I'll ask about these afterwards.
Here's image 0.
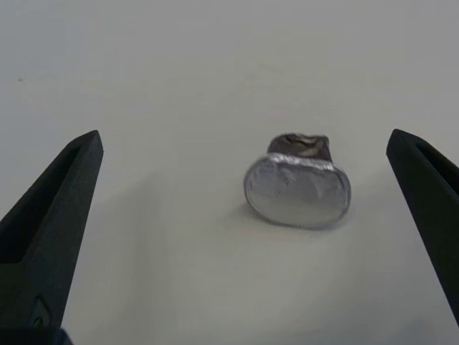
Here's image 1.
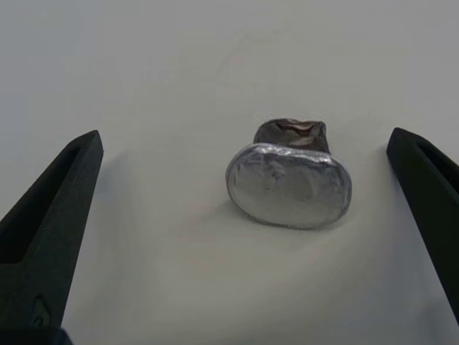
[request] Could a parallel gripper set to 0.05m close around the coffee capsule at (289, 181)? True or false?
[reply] True
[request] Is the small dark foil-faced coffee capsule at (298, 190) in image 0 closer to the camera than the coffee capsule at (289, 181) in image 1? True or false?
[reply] False
